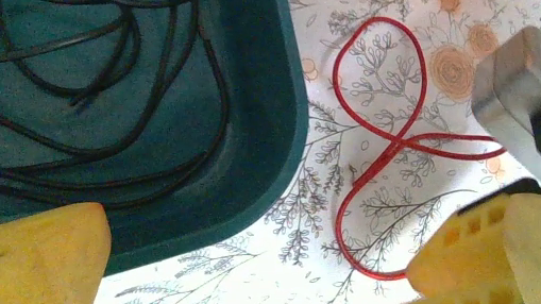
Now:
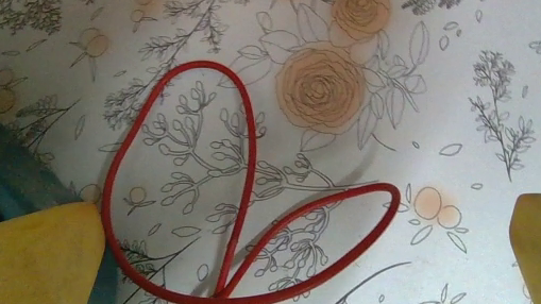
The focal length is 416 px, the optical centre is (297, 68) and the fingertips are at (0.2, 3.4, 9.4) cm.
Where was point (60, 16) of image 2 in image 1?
out of view
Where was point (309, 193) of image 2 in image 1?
[434, 128]
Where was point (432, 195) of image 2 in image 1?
[496, 161]
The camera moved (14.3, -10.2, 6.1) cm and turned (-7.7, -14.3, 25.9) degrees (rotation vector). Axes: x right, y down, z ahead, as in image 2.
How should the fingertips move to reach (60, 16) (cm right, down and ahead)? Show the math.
Match in image 1: out of view, so can't triangulate
Estimated depth ≈ 19.3 cm
Right of the camera = (x - centre x) × depth / focal length = (60 - 297) × 19.3 / 416 = -11.0 cm
Down from the camera = (y - centre y) × depth / focal length = (16 - 68) × 19.3 / 416 = -2.4 cm
Offset = (right, down, depth) - fingertips = (-11.0, -2.4, 19.3) - (0.2, 3.4, 9.4) = (-11.2, -5.8, 9.9) cm
Would closing now pinch that exact spot? no
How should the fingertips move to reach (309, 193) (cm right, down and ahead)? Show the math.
Match in image 1: (434, 128)
Lens distortion: small
With the camera's turn undone = (434, 128) rotated by (7.7, 14.3, -25.9) degrees = (560, -22)
Parallax in x = 560 - 309 = 251 px
Pixels from centre = 560 - 297 = 263 px
Depth = (focal length × move right - pixels from centre × move ahead) / parallax = (416 × 14.3 - 263 × 6.1) / 251 = (5948.8 - 1604.3) / 251 = 4344.5 / 251 = 17.3 cm
Right of the camera = (x - centre x) × depth / focal length = (309 - 297) × 17.3 / 416 = 0.5 cm
Down from the camera = (y - centre y) × depth / focal length = (193 - 68) × 17.3 / 416 = 5.2 cm
Offset = (right, down, depth) - fingertips = (0.5, 5.2, 17.3) - (0.2, 3.4, 9.4) = (0.3, 1.8, 7.9) cm
Would closing now pinch that exact spot? no
